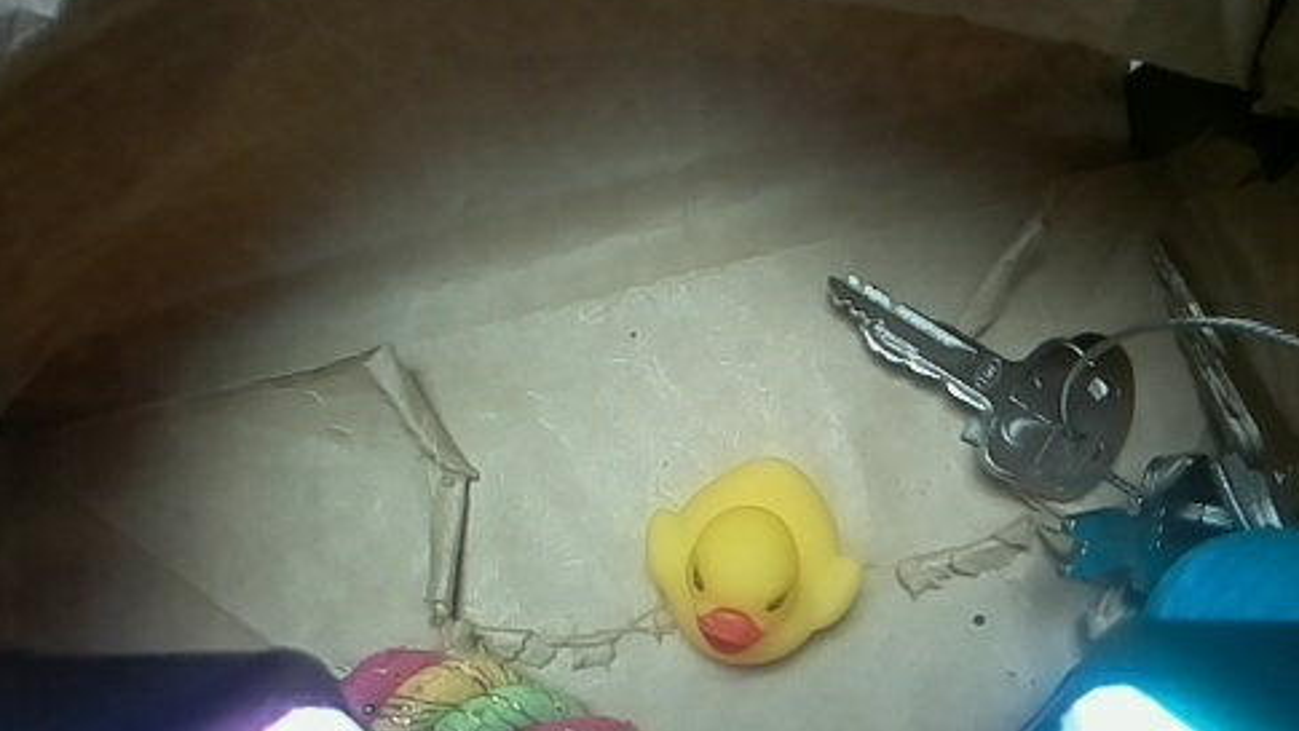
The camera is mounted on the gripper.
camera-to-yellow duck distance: 13 cm.
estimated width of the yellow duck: 3 cm.
